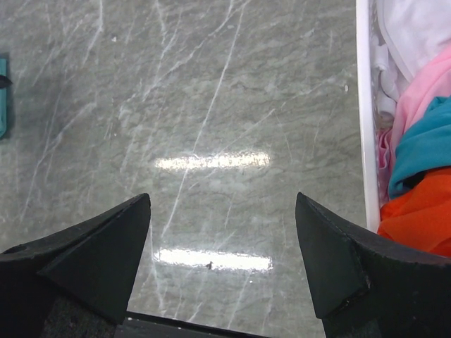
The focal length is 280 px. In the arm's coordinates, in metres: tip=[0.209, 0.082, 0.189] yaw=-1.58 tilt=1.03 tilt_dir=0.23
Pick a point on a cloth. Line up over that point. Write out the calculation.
Cloth: pixel (416, 220)
Spot straight below the gripper: (287, 199)
Error right in the image: about 0.102 m
Error up in the image: about -0.011 m
Image right, in the arm's axes = (cos(yaw), sin(yaw)) = (cos(-1.58), sin(-1.58)) = (-0.009, -1.000)
Image up, in the arm's axes = (-sin(yaw), cos(yaw)) = (1.000, -0.009)
Move = error right * image right + error up * image up = 0.102 * (-0.009, -1.000) + (-0.011) * (1.000, -0.009) = (-0.012, -0.102) m
New position = tip + move = (0.209, 0.082) + (-0.012, -0.102) = (0.197, -0.020) m
Length of the move = sqrt((-0.012)^2 + (-0.102)^2) = 0.103 m
Lined up before the move (within 0.02 m)? 0.103 >= 0.02, so no
